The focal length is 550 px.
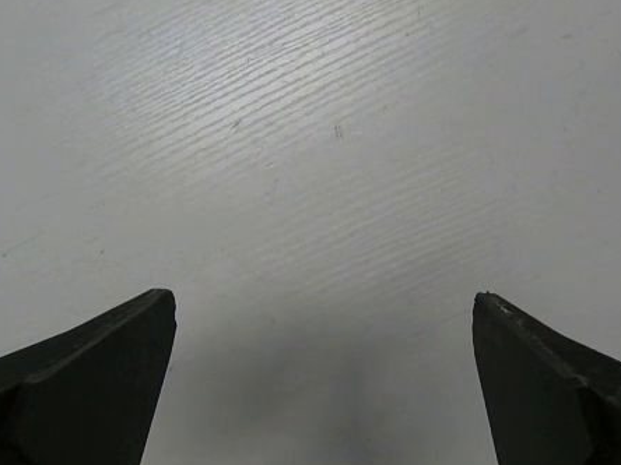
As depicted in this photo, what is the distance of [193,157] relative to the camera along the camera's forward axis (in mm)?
266

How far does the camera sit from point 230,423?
27.8 centimetres

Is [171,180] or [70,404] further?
[171,180]

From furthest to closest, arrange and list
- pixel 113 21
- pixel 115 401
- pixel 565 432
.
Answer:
1. pixel 113 21
2. pixel 115 401
3. pixel 565 432

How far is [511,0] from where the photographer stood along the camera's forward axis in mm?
265

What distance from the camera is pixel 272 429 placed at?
10.98 inches

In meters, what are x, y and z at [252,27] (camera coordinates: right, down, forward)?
(-0.027, -0.097, 0.262)

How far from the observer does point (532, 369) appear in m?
0.10

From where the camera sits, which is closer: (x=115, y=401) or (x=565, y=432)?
(x=565, y=432)

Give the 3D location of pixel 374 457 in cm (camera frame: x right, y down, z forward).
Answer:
(3.3, 11.7, 28.2)

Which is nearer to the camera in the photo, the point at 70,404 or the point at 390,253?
the point at 70,404

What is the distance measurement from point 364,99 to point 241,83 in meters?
0.06

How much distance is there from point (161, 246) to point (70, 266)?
0.04 m

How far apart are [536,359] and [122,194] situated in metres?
0.22

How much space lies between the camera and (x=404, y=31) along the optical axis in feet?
0.87

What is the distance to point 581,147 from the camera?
27.2 cm

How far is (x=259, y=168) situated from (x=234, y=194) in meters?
0.02

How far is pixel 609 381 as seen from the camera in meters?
0.08

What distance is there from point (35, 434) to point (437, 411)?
0.23 meters

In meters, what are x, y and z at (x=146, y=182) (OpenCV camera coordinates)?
(-0.078, -0.024, 0.267)

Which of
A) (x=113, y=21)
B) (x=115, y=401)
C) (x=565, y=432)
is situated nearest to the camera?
(x=565, y=432)

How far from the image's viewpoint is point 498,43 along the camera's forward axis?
267 millimetres

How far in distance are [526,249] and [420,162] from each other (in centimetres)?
7.1
